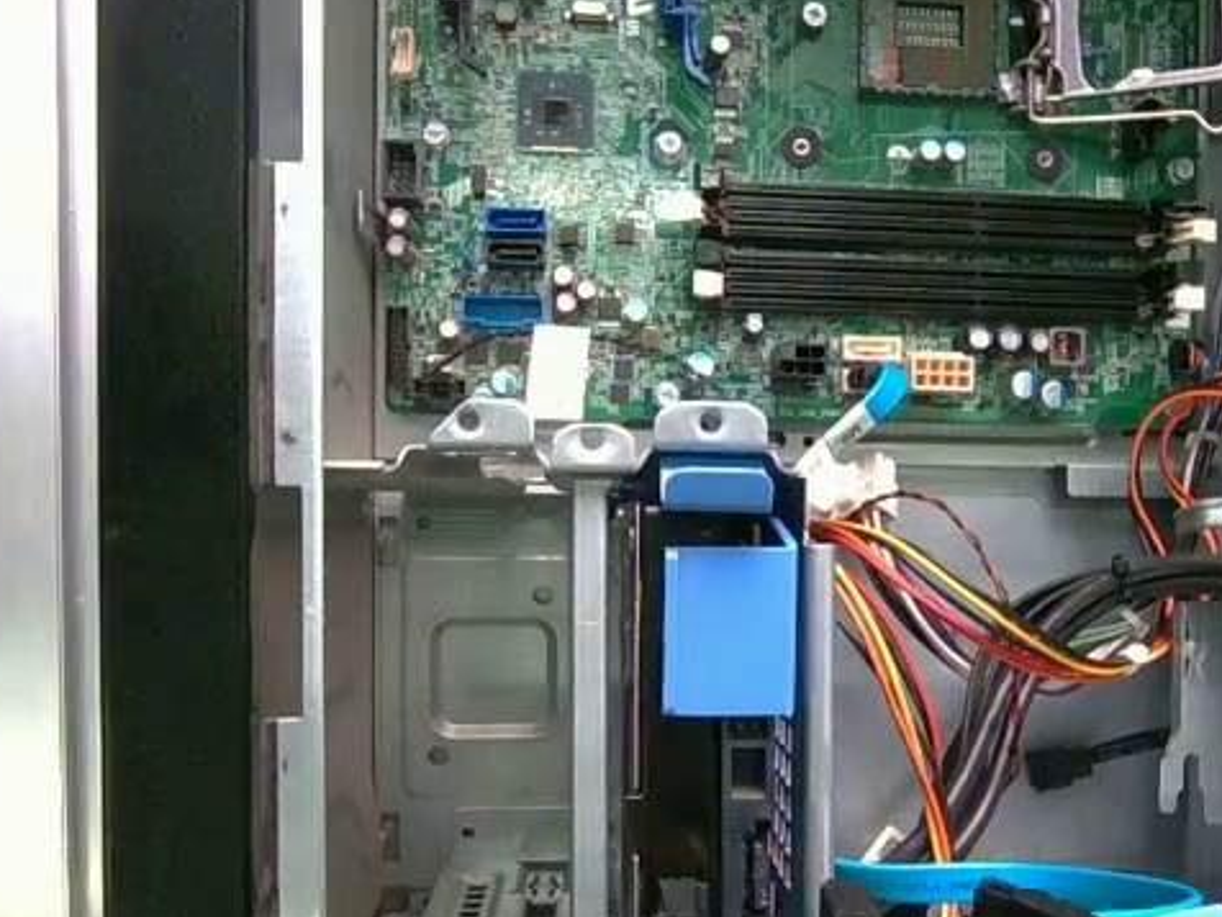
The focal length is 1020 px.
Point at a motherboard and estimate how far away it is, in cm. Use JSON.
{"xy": [709, 147], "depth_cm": 29.2}
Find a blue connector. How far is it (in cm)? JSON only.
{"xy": [486, 312], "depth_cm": 28.3}
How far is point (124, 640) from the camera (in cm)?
13.0
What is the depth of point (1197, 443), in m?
0.29
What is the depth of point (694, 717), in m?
0.16
